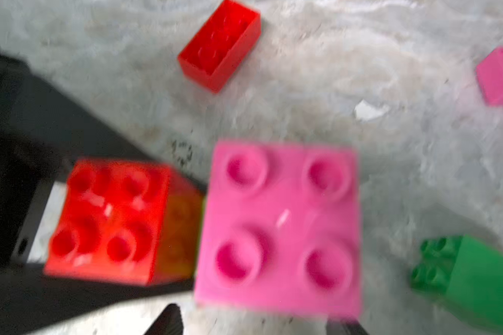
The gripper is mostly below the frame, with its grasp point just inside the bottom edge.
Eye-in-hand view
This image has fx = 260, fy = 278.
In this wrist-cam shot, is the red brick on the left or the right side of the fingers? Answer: Left
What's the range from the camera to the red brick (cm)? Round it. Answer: 7 centimeters
